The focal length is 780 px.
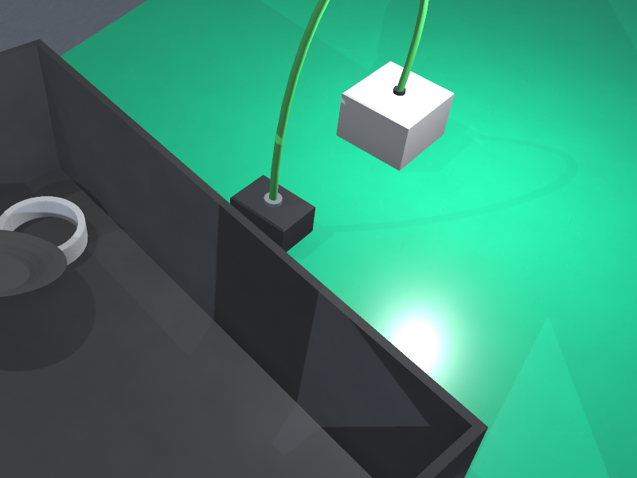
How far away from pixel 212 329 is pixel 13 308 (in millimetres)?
199

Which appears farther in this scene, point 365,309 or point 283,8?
point 283,8

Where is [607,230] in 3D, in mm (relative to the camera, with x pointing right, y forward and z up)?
(350, 944, 10)

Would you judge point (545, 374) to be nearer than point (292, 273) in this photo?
No

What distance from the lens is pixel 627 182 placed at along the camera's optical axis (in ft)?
3.324

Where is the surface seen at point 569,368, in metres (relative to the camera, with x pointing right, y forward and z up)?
(0.256, 0.792, -0.132)

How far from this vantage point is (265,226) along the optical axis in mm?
849

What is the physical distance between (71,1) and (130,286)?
2033 mm

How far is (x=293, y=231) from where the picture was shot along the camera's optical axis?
853 mm

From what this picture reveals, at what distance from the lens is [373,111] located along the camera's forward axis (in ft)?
3.142

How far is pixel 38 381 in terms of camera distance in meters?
0.720

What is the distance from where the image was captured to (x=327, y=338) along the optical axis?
631mm

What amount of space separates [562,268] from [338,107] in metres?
0.376

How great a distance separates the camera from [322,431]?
0.711 metres

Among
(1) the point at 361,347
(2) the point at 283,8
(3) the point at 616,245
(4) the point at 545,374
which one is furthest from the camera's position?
(2) the point at 283,8

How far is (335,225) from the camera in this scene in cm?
90.6

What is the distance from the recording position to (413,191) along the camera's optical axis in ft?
3.153

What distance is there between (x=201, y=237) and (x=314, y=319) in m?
0.152

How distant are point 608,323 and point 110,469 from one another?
53.2cm

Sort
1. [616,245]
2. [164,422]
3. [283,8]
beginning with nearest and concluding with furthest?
[164,422], [616,245], [283,8]

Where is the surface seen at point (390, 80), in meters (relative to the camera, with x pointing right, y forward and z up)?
(0.093, 1.002, 0.203)

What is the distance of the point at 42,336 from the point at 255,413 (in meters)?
0.223
